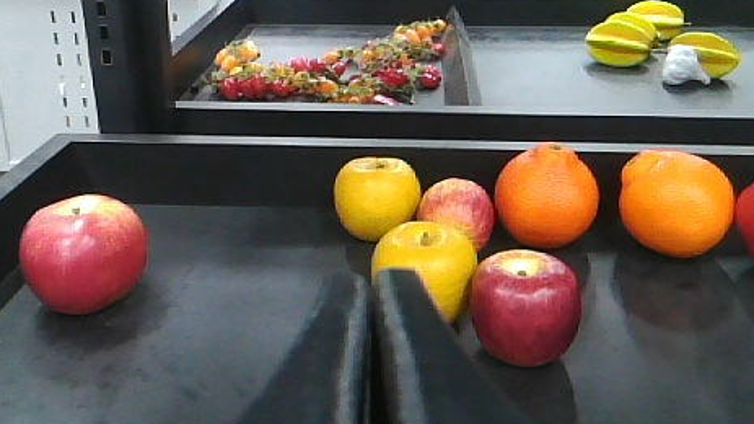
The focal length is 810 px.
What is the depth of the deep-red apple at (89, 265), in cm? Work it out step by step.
Actual span ≈ 8.9 cm
Edges: (68, 200), (103, 307)
Span in pixels = √((103 − 68)² + (307 − 200)²) = 113 px
Depth = focal length × actual span / span in pixels = 810 × 8.9 / 113 = 63.8 cm
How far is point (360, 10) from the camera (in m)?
1.58
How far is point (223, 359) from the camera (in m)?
0.60
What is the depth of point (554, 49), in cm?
142.6
